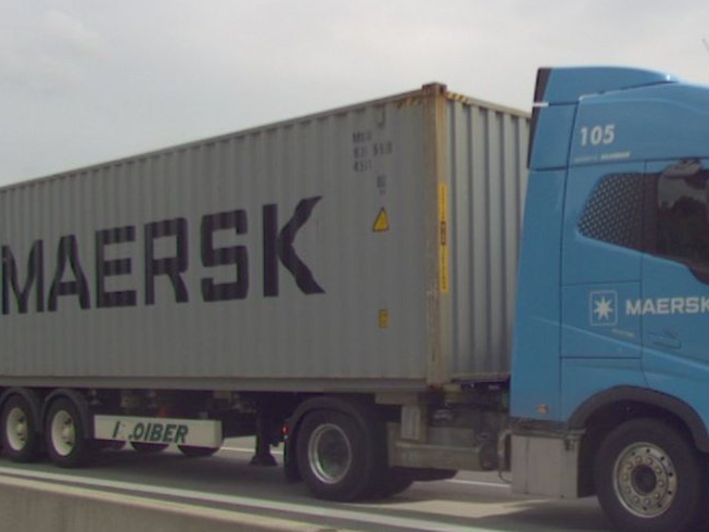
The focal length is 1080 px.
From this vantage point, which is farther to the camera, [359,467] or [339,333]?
[339,333]

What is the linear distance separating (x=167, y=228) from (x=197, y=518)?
171 inches

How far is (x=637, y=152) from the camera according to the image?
979 centimetres

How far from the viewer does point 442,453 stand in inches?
392

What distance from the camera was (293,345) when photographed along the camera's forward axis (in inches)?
459

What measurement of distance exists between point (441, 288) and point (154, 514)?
3.42 metres

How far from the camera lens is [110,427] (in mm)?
14239

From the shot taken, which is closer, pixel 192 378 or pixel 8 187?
pixel 192 378

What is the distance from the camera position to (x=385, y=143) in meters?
10.7

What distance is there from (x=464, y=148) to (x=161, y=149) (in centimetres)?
470

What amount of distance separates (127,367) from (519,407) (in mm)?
6261

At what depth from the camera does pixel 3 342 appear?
16.4 meters

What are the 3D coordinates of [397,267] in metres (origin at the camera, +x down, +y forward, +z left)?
(0.02, 10.57, -0.44)

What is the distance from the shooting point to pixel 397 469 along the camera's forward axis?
1027 centimetres

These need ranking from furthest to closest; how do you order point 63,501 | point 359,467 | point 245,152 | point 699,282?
point 245,152, point 63,501, point 359,467, point 699,282

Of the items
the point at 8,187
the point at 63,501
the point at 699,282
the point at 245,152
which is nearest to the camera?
the point at 699,282

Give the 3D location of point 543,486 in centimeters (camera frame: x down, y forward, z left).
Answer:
(184, 912, -163)

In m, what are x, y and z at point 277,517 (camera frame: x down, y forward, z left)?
(2.28, 10.11, 0.71)

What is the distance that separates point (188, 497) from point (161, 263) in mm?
2971

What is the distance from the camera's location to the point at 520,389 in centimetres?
935

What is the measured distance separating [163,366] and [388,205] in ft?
11.1

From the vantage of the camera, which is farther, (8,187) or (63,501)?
(8,187)

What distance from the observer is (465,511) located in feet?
32.0
